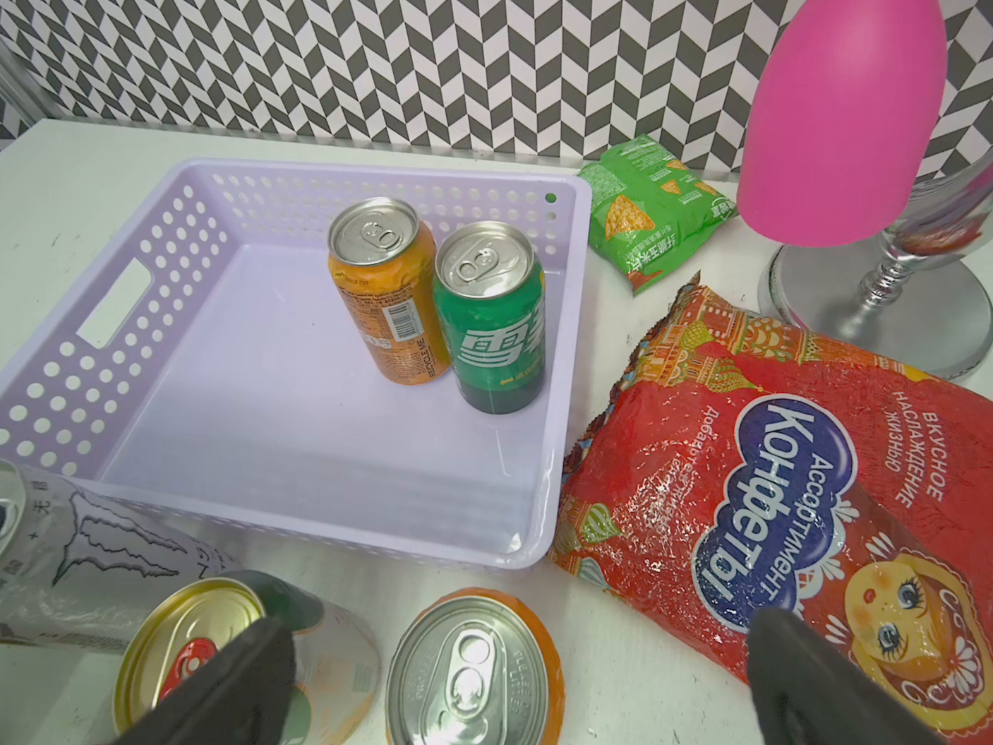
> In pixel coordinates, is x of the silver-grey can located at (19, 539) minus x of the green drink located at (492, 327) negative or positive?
Negative
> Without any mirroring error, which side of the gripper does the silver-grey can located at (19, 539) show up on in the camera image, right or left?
Left
